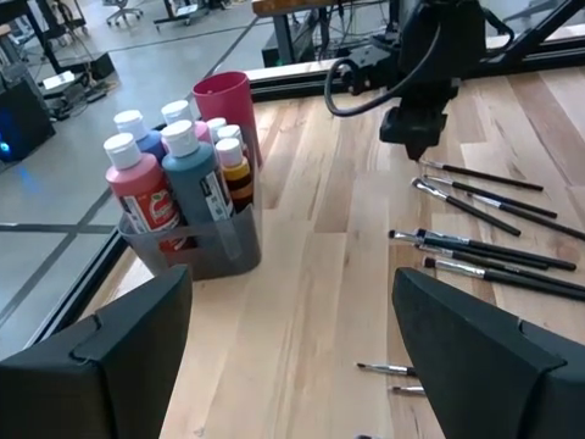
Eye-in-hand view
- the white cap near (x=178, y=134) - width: 25 mm
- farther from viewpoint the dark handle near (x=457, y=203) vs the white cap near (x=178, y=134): the dark handle
